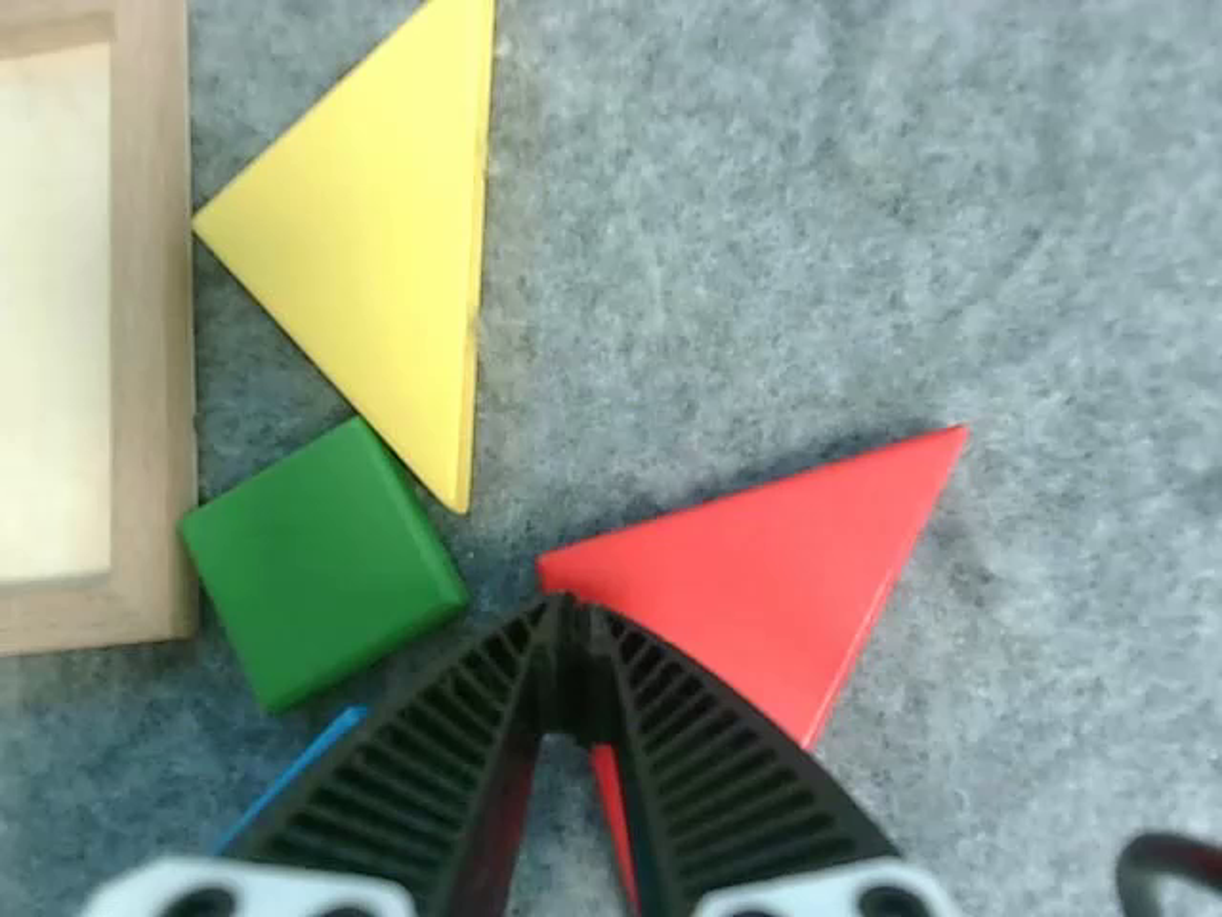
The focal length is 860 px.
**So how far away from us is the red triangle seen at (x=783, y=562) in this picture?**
It's roughly 12.7cm from the lens.

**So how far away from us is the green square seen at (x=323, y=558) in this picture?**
It's roughly 13.5cm from the lens.

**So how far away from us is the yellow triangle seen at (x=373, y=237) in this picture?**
It's roughly 14.2cm from the lens.

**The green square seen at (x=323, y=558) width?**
Something like 3.5cm.

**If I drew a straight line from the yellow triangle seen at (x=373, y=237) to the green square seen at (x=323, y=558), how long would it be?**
It's about 5.3cm.

